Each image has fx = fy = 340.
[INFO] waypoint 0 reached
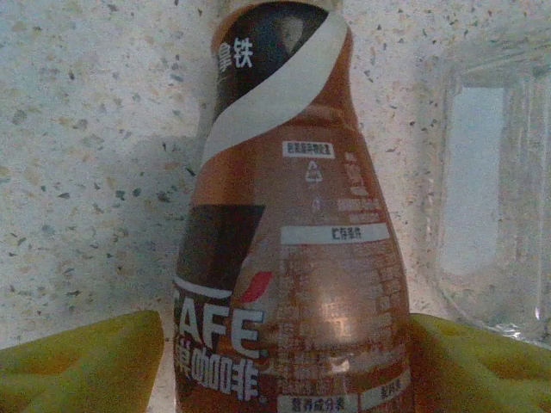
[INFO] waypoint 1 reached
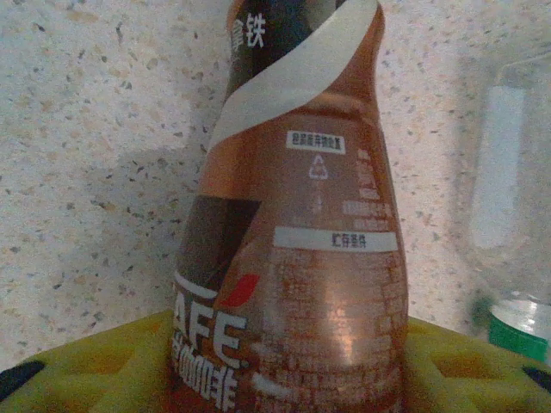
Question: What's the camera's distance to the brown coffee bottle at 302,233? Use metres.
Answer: 0.062

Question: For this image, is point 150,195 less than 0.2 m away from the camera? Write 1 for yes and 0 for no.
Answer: 1

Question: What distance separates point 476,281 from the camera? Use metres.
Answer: 0.164

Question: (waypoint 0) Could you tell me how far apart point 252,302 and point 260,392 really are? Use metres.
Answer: 0.016

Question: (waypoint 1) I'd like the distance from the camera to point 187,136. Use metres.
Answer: 0.112

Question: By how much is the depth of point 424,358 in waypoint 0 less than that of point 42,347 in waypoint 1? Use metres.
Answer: 0.024

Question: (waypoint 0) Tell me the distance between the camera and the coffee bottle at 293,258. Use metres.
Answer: 0.064

